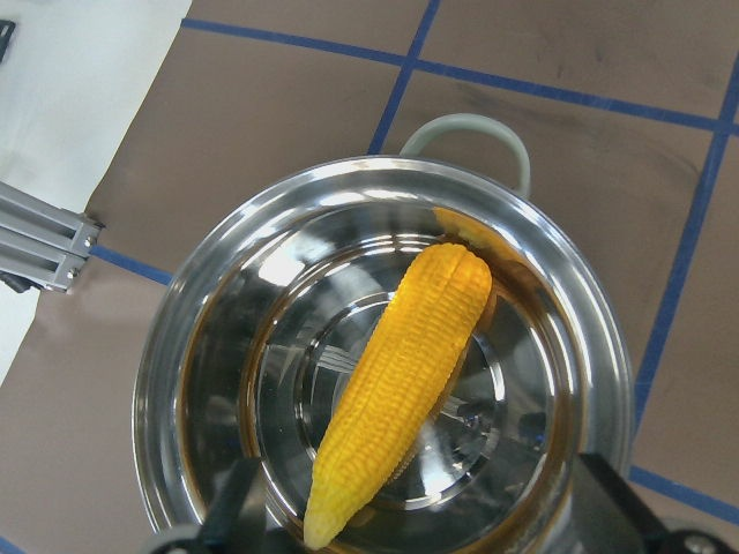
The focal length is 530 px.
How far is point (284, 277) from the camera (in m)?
0.334
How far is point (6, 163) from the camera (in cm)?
56.1
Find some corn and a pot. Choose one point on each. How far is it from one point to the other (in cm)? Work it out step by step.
Corn: at (401, 374), depth ≈ 28.9 cm
Pot: at (266, 320), depth ≈ 34.1 cm
Difference across the image ≈ 8.7 cm
Depth difference = 34.1 - 28.9 = 5.2 cm
Total distance = √(difference across the image² + depth difference²) = √(8.7² + 5.2²) = 10.1 cm
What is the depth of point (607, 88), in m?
0.397
